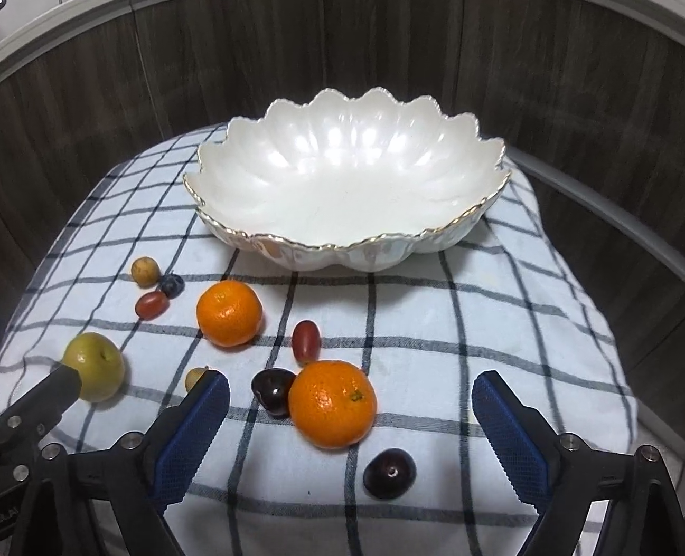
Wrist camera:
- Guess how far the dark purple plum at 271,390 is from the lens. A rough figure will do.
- 16 centimetres.
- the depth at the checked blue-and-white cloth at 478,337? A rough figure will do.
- 20 centimetres.
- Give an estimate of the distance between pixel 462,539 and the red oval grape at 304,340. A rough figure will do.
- 15 centimetres.
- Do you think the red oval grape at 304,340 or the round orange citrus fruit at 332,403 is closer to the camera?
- The round orange citrus fruit.
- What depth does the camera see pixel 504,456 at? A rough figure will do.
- 8 centimetres.
